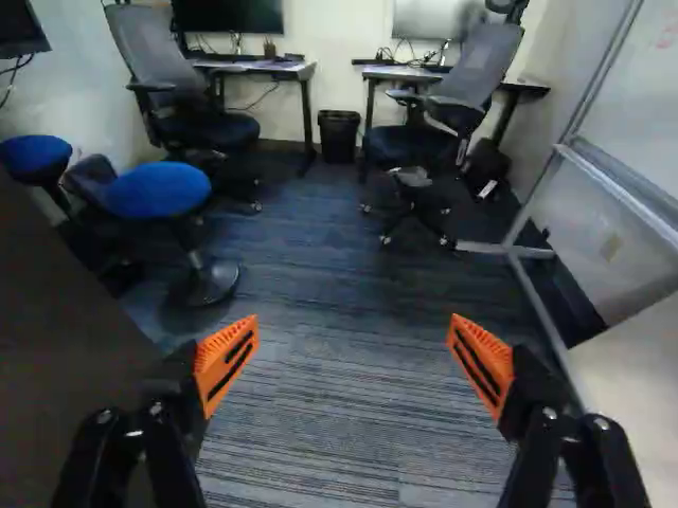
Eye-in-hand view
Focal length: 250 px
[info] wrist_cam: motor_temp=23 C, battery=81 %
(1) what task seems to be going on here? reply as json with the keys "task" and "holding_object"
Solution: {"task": "unclear, maybe moving through an office", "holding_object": false}
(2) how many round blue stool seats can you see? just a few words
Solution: two blue seats
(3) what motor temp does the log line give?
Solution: the log gives a motor temp of 23 C.
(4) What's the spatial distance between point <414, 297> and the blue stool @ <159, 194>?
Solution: 112.5 centimetres
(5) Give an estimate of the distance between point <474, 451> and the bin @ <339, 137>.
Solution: 230.5 centimetres
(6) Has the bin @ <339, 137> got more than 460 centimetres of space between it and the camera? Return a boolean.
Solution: False
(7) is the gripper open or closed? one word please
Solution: open
